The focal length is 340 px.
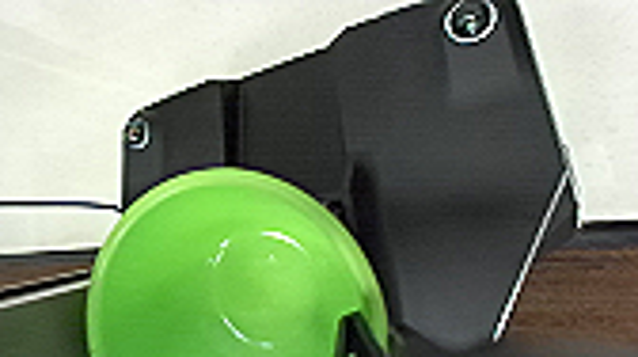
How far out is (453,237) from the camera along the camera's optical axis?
366 mm

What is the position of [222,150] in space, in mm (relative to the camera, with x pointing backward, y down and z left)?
(-522, -43, 146)

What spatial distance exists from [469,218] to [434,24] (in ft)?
0.77

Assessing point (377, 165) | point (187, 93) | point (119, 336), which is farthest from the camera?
point (187, 93)

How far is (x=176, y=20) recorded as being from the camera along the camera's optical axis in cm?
91.9

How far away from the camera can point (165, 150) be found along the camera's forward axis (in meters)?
0.57

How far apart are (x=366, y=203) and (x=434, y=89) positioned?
157mm

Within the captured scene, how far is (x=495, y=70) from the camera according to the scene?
1.255 ft

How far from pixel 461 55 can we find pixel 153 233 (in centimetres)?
38.0

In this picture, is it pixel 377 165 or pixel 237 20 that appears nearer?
pixel 377 165

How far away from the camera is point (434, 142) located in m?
0.40

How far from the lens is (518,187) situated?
352mm

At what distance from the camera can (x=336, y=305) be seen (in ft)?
0.53

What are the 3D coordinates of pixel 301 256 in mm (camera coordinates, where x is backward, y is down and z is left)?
(-168, 38, 8)

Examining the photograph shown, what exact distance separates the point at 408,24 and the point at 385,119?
0.12m

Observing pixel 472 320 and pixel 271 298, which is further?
pixel 472 320

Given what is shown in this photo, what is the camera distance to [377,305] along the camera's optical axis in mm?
144

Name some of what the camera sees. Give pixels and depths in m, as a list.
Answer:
- green bowl (229, 271): 0.175 m
